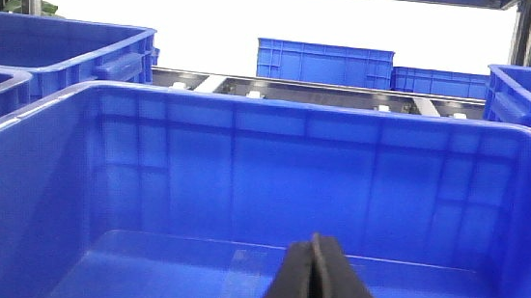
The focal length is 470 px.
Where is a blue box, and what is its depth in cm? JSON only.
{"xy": [286, 60], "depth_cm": 150.4}
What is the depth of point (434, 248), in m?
0.49
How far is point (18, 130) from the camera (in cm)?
34.4
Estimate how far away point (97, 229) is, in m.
0.48
